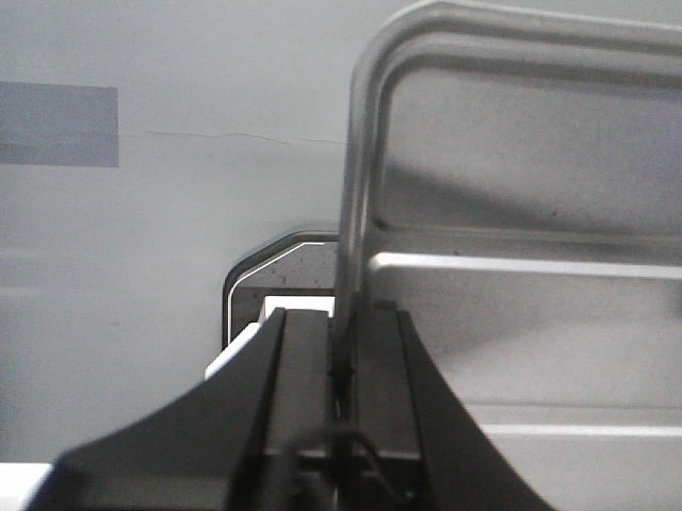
Need depth of the point at (244,146) from the camera. Answer in a sentence. Answer: The point at (244,146) is at a depth of 94.2 cm.
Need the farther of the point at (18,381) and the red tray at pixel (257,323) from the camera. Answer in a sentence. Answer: I can't find the red tray in this picture.
Find the tray. Give the pixel, then the depth in cm. Answer: (512,320), 17.5 cm
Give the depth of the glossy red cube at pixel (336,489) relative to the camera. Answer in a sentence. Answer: I can't tell, because I don't see any glossy red cube.
